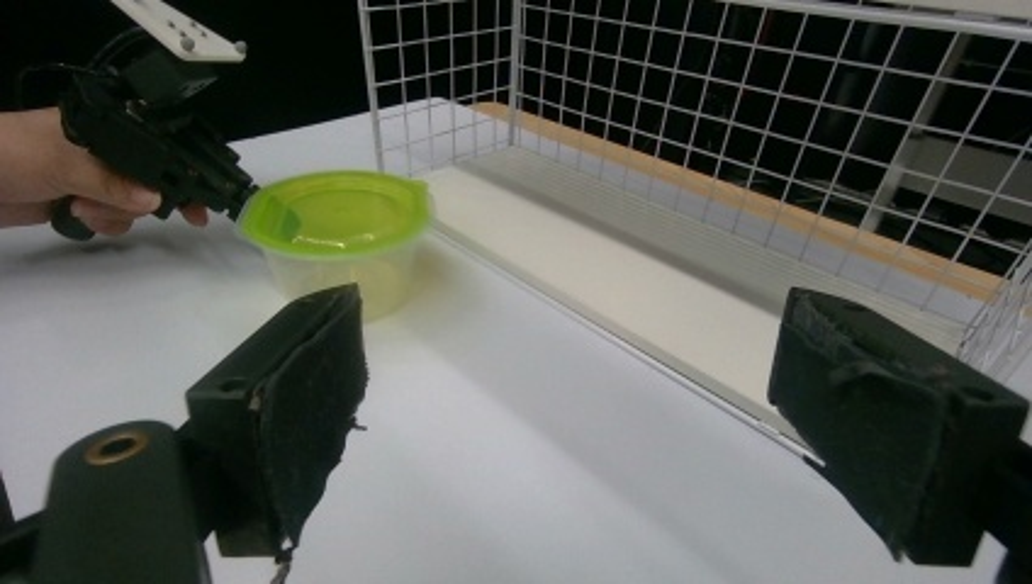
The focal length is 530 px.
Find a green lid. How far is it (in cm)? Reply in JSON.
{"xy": [346, 212], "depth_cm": 35.1}
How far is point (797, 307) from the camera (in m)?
0.09
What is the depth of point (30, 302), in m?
0.32
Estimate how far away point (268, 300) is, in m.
0.34
